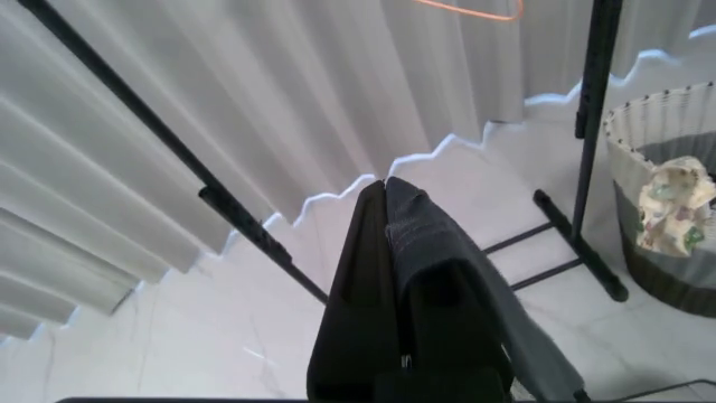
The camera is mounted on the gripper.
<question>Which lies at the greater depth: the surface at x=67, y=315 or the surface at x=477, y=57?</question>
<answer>The farther one is the surface at x=67, y=315.</answer>
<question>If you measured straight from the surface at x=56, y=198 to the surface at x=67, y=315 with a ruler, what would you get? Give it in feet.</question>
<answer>Somewhere around 2.4 ft.</answer>
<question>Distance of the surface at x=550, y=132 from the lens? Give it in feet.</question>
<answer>Roughly 4.4 ft.</answer>
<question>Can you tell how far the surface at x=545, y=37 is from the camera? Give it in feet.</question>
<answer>Estimated at 4.0 ft.</answer>
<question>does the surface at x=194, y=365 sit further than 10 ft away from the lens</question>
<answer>no</answer>
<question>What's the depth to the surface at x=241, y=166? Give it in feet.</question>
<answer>Somewhere near 4.2 ft.</answer>
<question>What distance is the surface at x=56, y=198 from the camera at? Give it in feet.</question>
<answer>3.9 ft from the camera.</answer>
